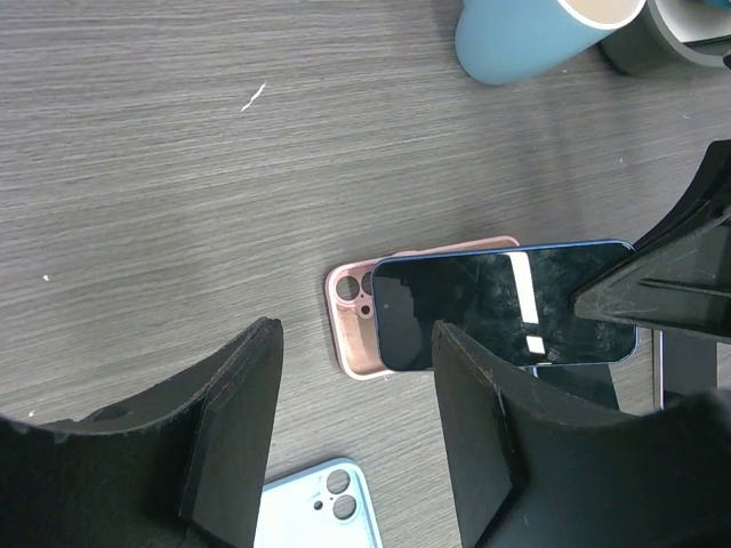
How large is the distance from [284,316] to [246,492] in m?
0.18

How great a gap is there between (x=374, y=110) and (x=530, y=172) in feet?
0.44

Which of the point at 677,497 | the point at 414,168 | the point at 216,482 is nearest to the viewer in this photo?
the point at 677,497

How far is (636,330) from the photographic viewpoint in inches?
9.67

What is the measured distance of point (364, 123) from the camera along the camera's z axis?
0.31 metres

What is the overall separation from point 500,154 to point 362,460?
24.4 cm

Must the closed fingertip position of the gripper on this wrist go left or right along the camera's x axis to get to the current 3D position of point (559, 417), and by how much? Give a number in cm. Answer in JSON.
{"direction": "right", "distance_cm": 3.3}

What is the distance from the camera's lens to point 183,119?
0.877 feet

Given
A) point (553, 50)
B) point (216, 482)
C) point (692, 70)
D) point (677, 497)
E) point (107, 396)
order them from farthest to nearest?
1. point (692, 70)
2. point (553, 50)
3. point (107, 396)
4. point (216, 482)
5. point (677, 497)

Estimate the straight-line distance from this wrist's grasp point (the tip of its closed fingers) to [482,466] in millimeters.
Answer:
68

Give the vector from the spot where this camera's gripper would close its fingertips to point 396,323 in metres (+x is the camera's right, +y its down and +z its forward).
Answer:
(0.021, 0.010, 0.116)

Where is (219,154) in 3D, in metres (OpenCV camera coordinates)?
(-0.090, -0.075, 0.273)

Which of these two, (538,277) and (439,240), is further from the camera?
(439,240)

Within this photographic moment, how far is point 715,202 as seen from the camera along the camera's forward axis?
8.57 inches

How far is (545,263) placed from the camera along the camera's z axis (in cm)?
24.9

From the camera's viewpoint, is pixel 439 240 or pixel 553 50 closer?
pixel 553 50

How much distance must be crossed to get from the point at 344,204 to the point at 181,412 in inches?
9.32

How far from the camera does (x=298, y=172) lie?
28.9cm

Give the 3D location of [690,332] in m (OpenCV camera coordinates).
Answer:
(0.167, 0.029, 0.228)

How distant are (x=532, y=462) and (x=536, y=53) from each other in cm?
28.1

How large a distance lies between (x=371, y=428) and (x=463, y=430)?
205 mm

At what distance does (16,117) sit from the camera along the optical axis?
239 millimetres

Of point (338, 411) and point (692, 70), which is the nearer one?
point (338, 411)

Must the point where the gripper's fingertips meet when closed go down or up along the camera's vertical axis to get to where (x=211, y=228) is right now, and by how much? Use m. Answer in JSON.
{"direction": "up", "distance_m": 0.047}

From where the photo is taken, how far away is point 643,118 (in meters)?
0.40

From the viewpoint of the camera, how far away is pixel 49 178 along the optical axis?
243mm

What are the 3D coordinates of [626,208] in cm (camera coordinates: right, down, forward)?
(22.4, -5.9, 38.4)
